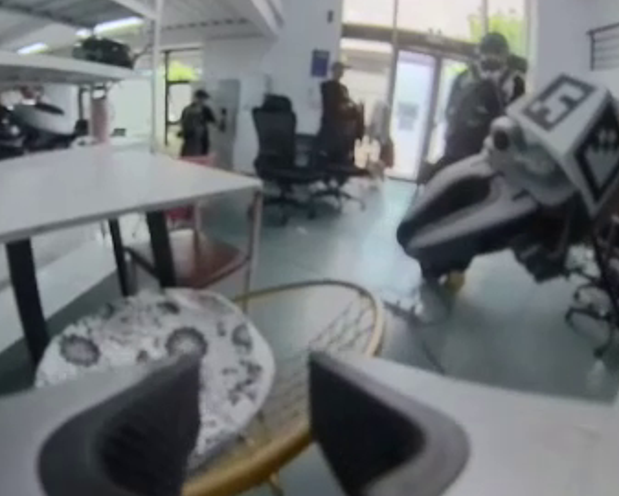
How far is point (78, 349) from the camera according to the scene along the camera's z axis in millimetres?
402

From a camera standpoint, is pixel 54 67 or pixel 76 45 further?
pixel 76 45

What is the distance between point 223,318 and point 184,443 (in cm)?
51.3

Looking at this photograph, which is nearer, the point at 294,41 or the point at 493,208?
the point at 493,208

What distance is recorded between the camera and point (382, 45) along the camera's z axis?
3536 mm

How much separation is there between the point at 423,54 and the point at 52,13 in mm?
4497

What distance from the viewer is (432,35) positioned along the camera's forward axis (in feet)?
11.217

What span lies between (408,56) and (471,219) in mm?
4635

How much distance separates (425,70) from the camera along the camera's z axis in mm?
3668

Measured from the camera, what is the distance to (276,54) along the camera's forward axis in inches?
139.82

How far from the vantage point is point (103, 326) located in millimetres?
479

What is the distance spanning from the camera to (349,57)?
3.638 metres

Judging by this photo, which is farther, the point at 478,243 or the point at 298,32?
the point at 298,32

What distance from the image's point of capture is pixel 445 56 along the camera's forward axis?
352.6 cm

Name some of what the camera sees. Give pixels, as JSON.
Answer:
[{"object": "chair", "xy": [162, 357]}, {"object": "table", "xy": [59, 193]}]

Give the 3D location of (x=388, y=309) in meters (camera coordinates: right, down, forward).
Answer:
(0.447, 0.347, 1.571)

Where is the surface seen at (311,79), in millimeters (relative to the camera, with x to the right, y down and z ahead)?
(106, -2484, 3700)

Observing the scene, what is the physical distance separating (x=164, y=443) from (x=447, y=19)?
5206mm
